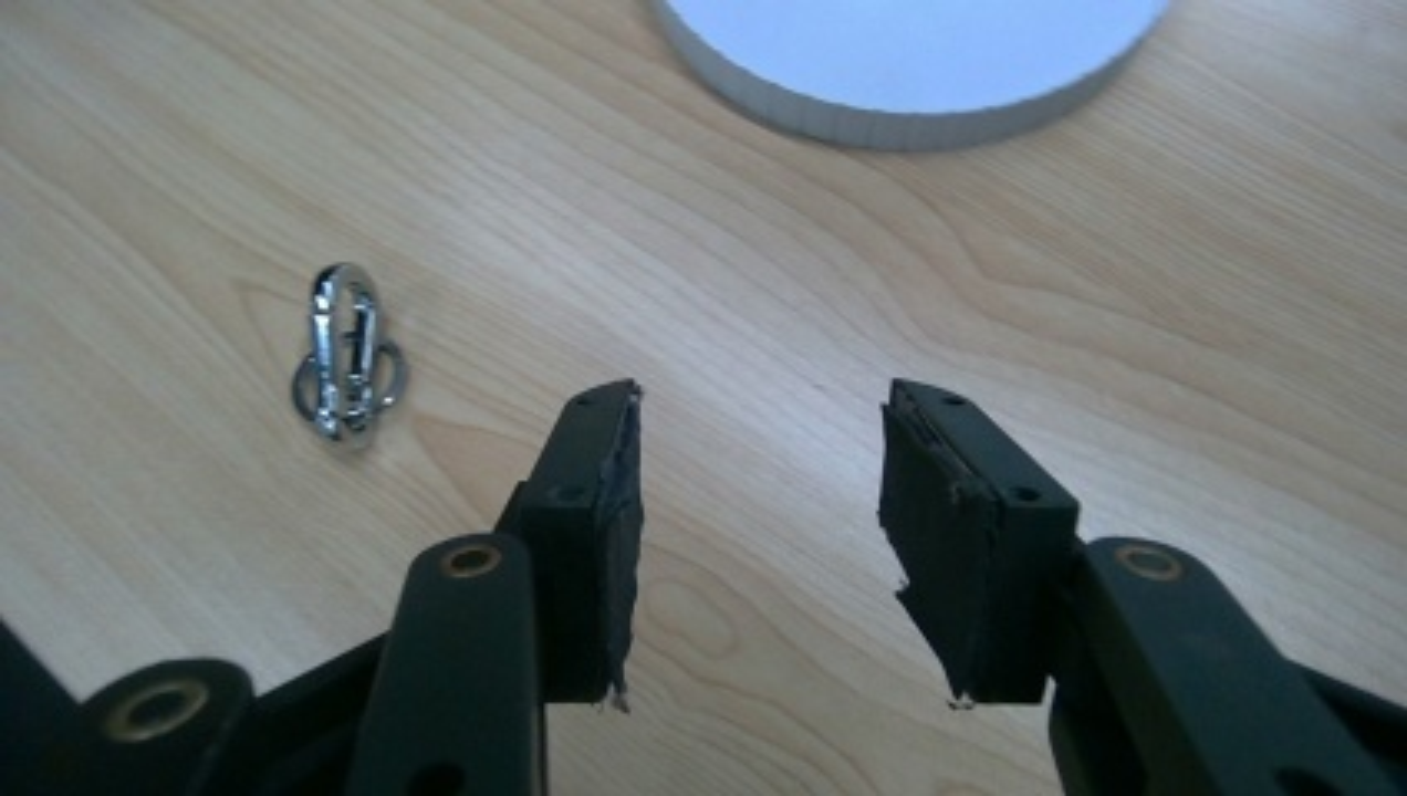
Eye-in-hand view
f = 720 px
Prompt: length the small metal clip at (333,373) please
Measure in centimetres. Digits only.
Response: 5

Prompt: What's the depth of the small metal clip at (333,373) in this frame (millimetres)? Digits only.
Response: 184

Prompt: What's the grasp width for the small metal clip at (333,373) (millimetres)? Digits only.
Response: 24

